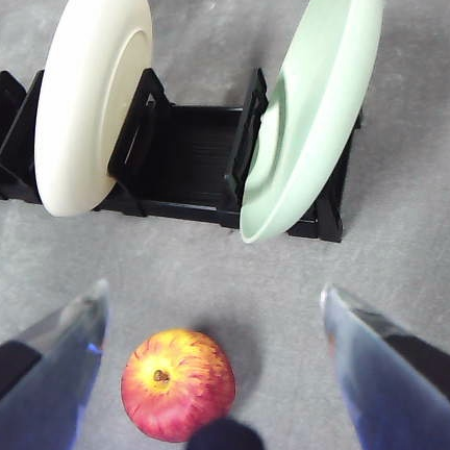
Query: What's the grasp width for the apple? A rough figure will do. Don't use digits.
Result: seven centimetres
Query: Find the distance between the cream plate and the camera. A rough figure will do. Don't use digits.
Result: thirty centimetres
